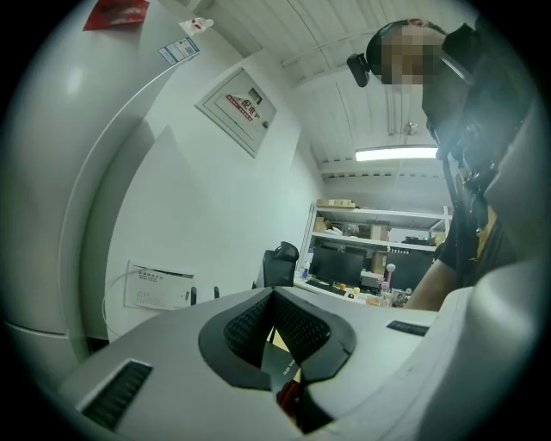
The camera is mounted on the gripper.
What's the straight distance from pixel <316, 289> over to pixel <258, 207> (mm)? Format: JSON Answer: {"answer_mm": 977}
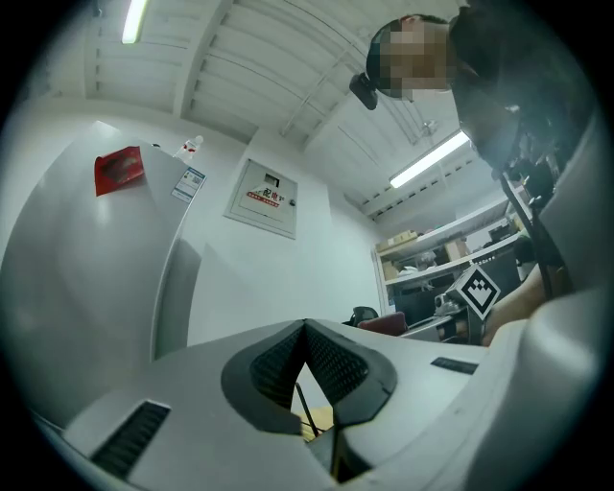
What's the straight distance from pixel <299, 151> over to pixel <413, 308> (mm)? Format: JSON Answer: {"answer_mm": 2126}
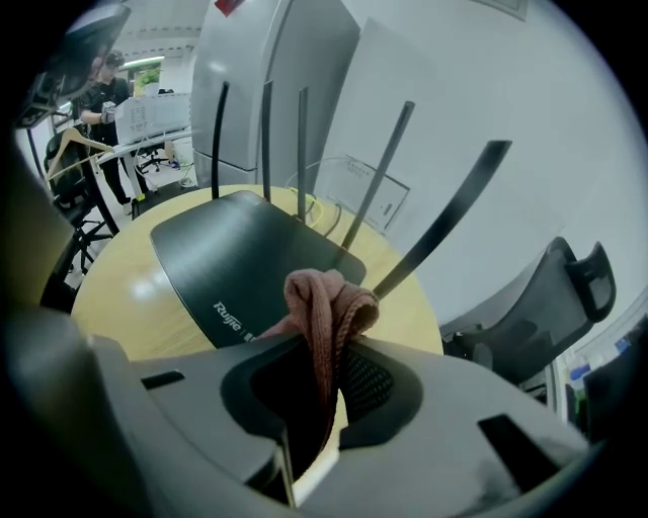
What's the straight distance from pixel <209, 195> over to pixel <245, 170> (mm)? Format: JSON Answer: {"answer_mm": 283}
